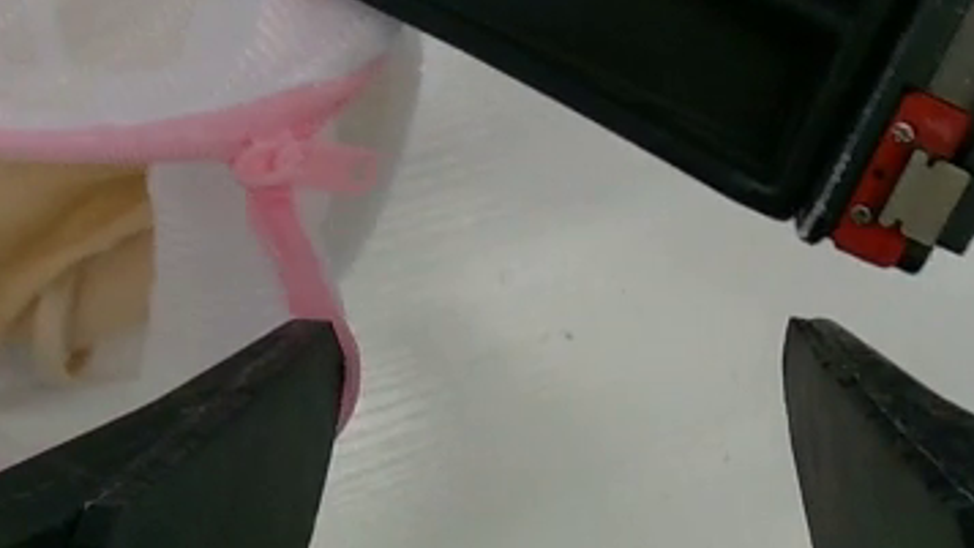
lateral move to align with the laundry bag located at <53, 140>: Left 0.074 meters.
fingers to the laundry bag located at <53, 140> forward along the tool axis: 0.026 meters.
